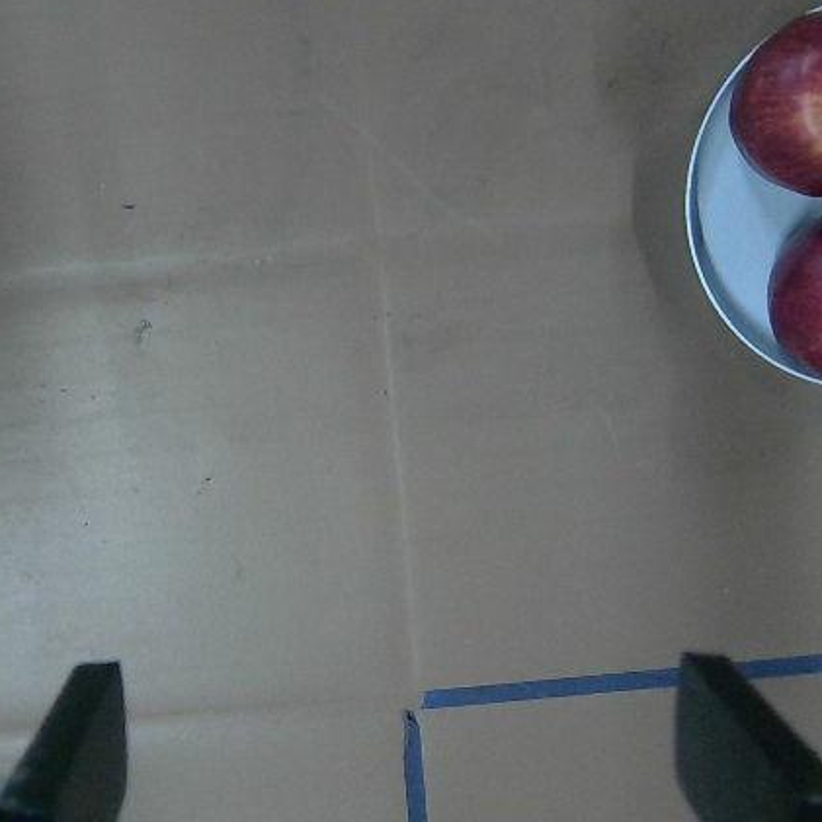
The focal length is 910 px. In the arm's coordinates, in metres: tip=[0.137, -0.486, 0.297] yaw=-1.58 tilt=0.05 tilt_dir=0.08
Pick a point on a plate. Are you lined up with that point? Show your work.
Plate: pixel (739, 211)
Where the gripper would land: (360, 439)
Error right in the image ~ 0.184 m
Error up in the image ~ 0.109 m
Image right, in the arm's axes = (cos(yaw), sin(yaw)) = (cos(-1.58), sin(-1.58)) = (-0.009, -1.000)
Image up, in the arm's axes = (-sin(yaw), cos(yaw)) = (1.000, -0.009)
Move = error right * image right + error up * image up = 0.184 * (-0.009, -1.000) + 0.109 * (1.000, -0.009) = (0.107, -0.185) m
Target = tip + move = (0.137, -0.486) + (0.107, -0.185) = (0.244, -0.671) m
Distance to move = sqrt(0.107**2 + (-0.185)**2) = 0.214 m
Lined up (within 0.02 m)? 0.214 >= 0.02, so no
